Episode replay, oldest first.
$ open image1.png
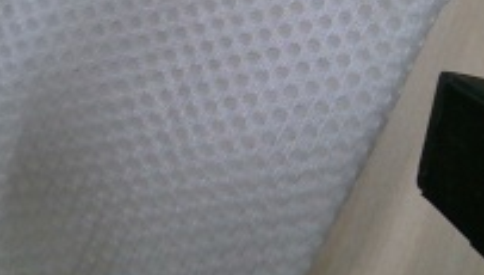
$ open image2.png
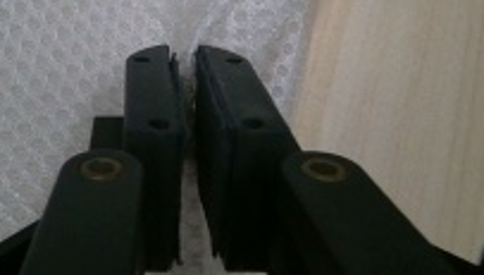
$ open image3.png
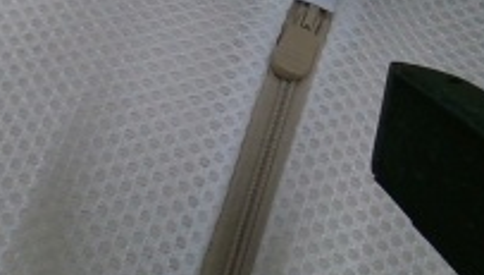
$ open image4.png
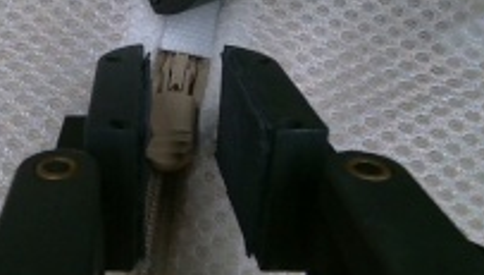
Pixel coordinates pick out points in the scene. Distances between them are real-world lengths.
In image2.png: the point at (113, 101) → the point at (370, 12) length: 3 in
